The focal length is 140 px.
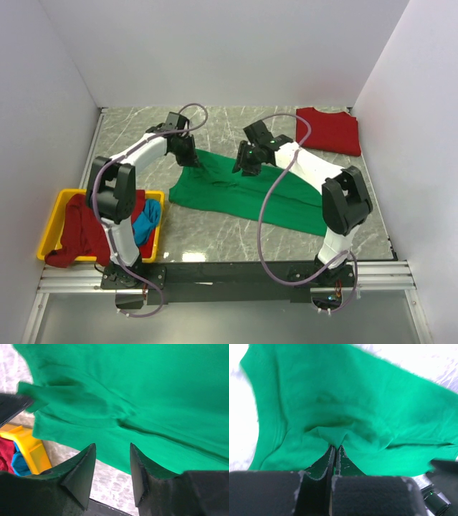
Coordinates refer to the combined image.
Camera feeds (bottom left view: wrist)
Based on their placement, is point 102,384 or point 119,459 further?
point 119,459

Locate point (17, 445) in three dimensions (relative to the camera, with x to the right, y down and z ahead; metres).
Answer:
(-0.254, 0.041, 0.353)

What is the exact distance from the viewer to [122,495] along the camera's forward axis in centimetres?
34.1

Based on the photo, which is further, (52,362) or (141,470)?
(52,362)

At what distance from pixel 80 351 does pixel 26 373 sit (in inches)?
6.30

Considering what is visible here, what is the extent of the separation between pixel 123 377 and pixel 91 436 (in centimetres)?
13.5

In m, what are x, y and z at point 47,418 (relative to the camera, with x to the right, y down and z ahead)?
(-0.154, -0.023, 0.309)

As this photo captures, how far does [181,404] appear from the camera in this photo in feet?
0.600

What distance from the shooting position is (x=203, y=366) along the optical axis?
0.155 m

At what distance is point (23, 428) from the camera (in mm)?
383

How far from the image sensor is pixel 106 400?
0.747 feet

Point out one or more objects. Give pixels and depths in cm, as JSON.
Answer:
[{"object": "green cloth", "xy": [136, 390], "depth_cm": 20.0}]

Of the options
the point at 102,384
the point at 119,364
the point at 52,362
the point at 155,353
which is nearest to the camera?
the point at 155,353

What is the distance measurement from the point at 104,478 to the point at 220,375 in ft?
0.986

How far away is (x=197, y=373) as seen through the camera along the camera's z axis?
16.0 centimetres

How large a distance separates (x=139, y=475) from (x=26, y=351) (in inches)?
11.50

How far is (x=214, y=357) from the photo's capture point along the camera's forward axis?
0.148 metres

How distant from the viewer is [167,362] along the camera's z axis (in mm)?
168
